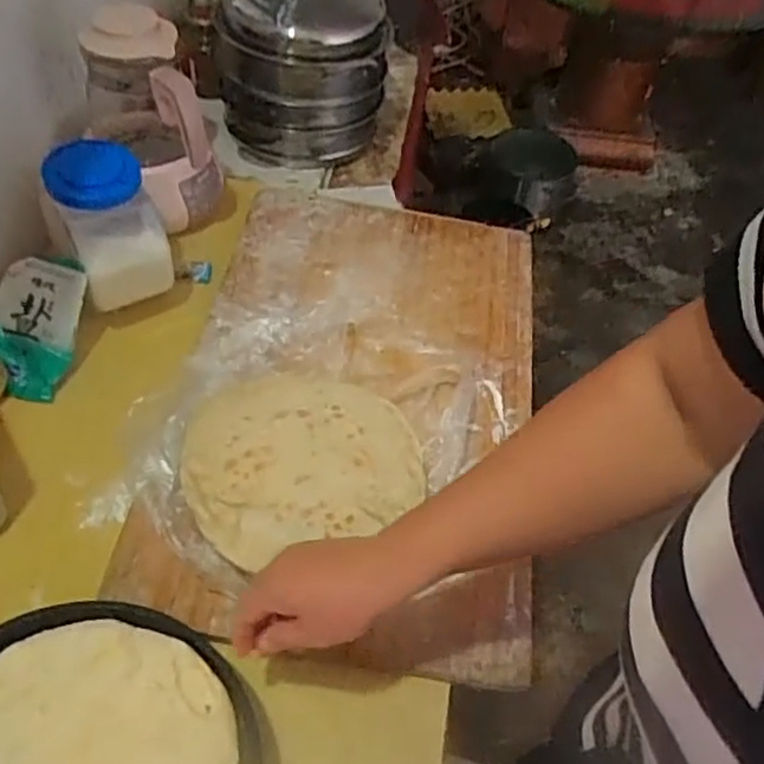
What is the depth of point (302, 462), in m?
0.697
